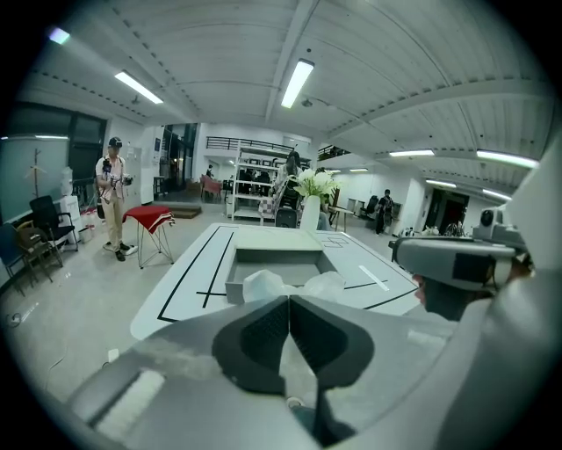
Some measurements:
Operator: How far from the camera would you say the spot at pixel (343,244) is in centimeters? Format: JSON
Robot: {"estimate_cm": 60.2}
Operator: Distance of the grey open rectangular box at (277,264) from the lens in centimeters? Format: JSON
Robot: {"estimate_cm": 34.4}
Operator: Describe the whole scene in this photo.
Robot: A wide fisheye view shows a large, brightly lit room with a white ceiling, seen from just behind a gripper with dark jaws. In front of the gripper is a white table holding an open tray and a vase of pale flowers. Further back are shelves, chairs, a small stand with a red cloth, and a person in a cap standing on the left.
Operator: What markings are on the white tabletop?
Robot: Dark straight lines
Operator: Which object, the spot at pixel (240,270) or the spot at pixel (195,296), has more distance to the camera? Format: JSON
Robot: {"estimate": "spot at pixel (240,270)"}
